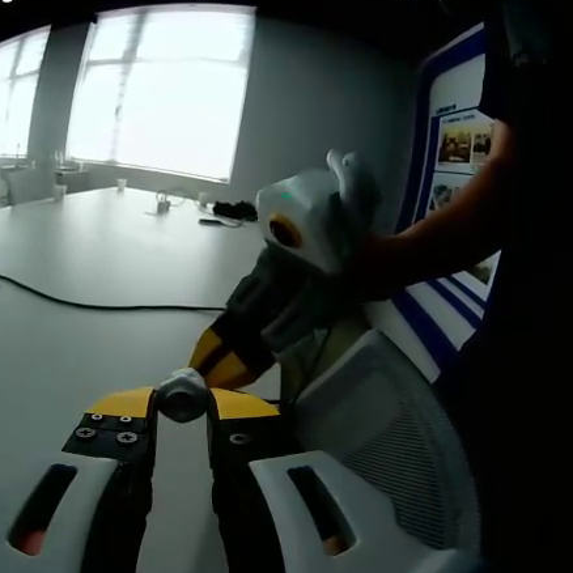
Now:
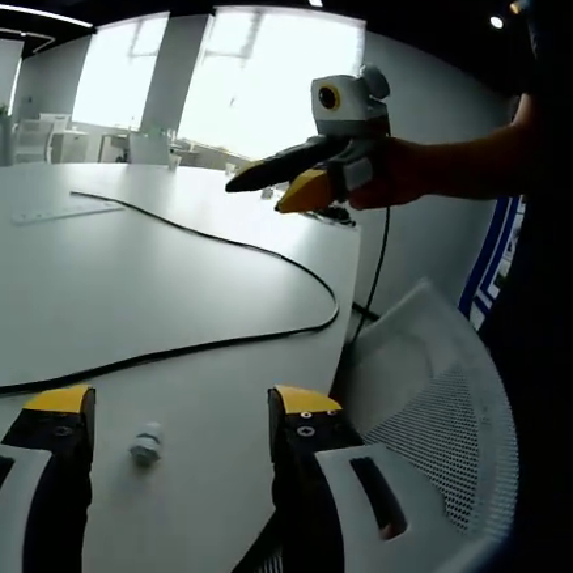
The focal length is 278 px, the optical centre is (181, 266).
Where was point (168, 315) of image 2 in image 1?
hidden
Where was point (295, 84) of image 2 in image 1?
[182, 84]
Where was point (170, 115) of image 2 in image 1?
[56, 136]
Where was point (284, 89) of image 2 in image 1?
[170, 90]
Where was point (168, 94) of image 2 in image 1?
[52, 114]
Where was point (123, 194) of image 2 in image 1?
[1, 259]
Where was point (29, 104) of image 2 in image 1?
out of view
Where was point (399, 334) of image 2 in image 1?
[347, 400]
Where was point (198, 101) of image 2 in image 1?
[82, 116]
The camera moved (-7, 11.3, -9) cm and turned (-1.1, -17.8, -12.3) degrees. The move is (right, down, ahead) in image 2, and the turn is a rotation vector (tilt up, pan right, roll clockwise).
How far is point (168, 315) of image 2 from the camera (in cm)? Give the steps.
Same point in image 1: hidden, so can't triangulate
Depth by eye ≈ 35.1 cm
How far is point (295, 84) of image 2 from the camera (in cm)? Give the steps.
Same point in image 1: (182, 84)
Lens distortion: too large to triangulate
Depth by eye ≈ 215.4 cm
